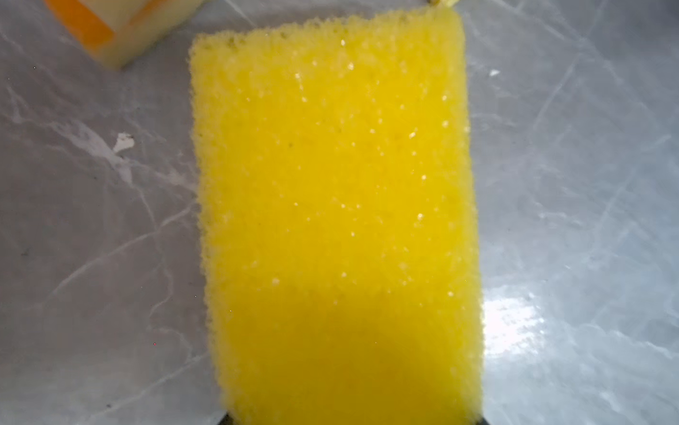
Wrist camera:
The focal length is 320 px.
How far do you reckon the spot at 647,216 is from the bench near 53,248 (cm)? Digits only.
22.7
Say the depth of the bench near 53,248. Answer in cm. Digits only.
12.1
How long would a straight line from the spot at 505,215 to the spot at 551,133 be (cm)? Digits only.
3.4
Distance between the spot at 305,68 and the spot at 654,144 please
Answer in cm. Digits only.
13.8
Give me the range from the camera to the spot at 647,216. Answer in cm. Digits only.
12.3
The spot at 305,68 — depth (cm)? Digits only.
8.1
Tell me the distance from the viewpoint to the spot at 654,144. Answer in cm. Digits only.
12.3
